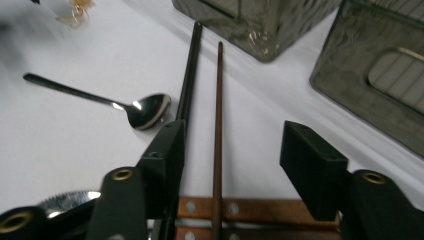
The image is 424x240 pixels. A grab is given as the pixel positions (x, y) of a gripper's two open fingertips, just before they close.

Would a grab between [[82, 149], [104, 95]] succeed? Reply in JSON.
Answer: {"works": false, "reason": "misses"}

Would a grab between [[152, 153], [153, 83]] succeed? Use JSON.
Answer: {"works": true}

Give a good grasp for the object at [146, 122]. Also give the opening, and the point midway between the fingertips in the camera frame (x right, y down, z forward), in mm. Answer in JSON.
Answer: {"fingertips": [[145, 144], [154, 89]], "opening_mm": 54, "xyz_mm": [-52, -4, 182]}

